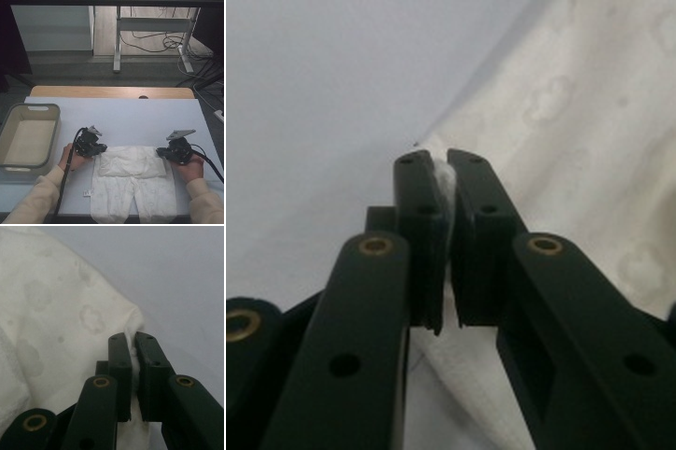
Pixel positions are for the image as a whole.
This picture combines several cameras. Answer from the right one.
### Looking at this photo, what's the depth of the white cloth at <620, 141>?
5.2 in

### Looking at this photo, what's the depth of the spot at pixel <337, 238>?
4.4 in

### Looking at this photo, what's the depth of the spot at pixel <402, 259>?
3.0 in

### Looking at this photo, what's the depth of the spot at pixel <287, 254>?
4.2 in

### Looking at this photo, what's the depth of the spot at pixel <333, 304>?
2.5 in

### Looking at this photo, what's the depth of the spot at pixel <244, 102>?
4.6 in

